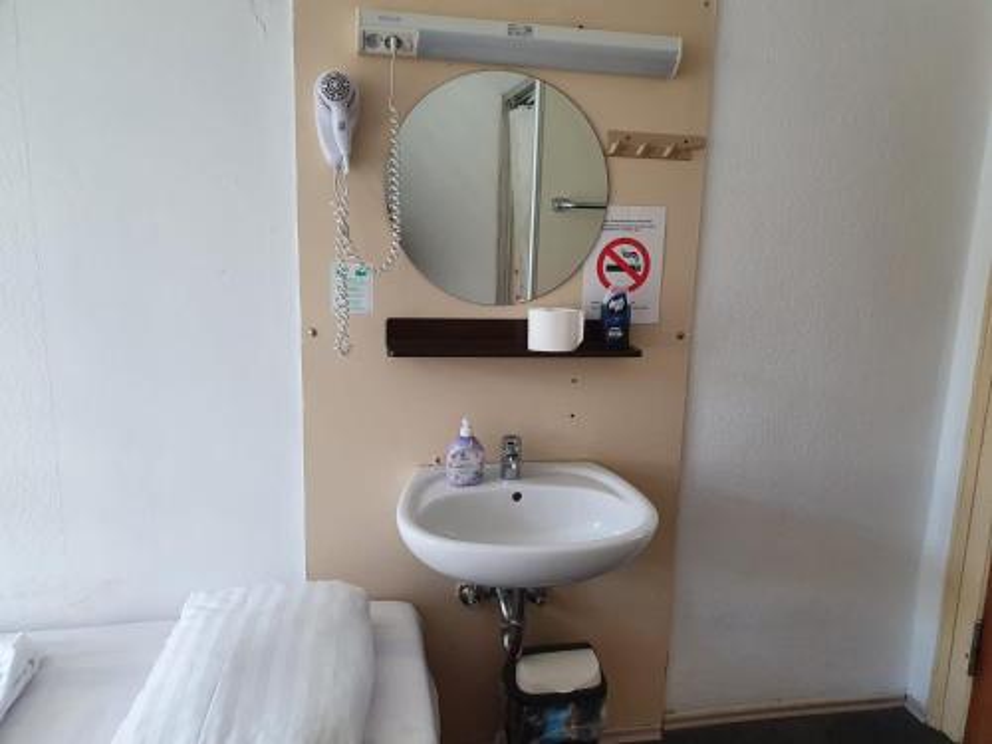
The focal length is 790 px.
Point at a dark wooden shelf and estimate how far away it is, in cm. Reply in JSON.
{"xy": [481, 338], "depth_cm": 196.0}
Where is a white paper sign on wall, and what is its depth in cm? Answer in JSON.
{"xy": [627, 260], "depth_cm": 200.6}
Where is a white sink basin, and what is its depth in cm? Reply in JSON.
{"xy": [526, 524], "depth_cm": 195.3}
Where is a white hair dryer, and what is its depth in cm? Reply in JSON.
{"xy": [336, 118], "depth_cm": 173.2}
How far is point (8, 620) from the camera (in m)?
1.92
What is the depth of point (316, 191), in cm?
184.6
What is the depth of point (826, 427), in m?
2.22
